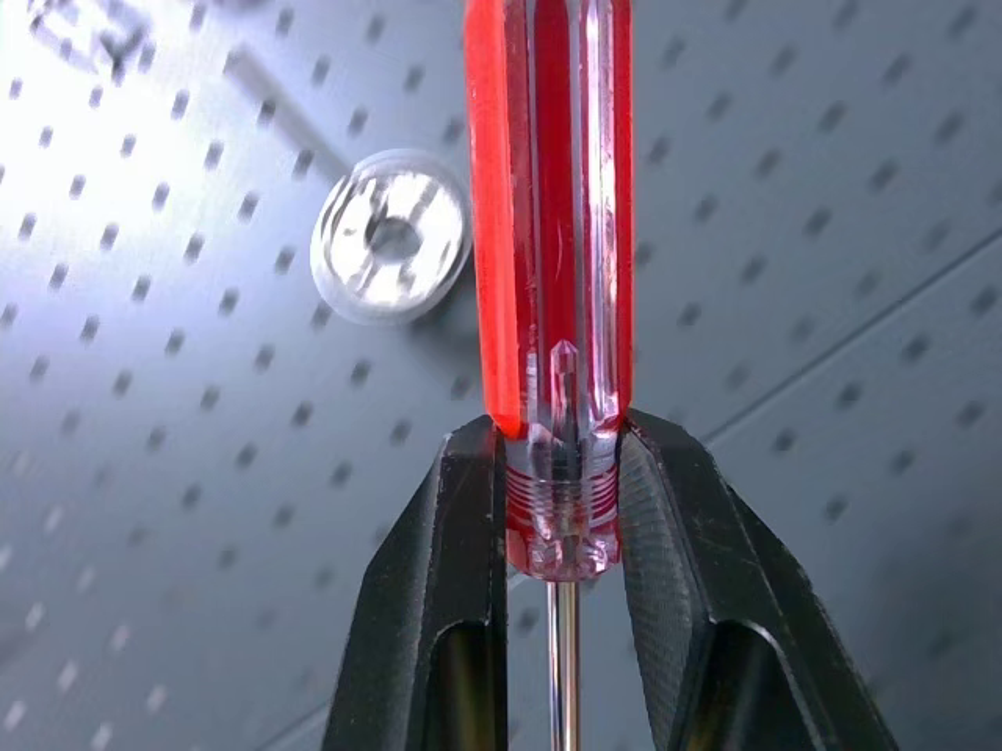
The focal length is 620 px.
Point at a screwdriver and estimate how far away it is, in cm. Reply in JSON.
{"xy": [548, 61], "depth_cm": 8.3}
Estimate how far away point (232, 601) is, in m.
0.233
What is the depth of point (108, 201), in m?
0.245
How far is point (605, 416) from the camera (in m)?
0.094
